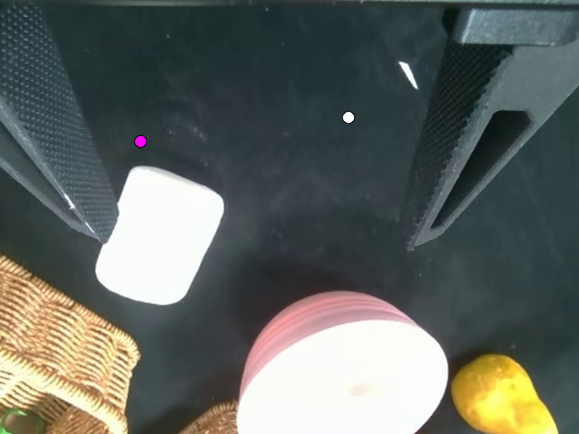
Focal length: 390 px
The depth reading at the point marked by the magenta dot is 23.2 cm.
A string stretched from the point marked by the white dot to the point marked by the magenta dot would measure 12.9 cm.
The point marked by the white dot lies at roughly 25.1 cm from the camera.
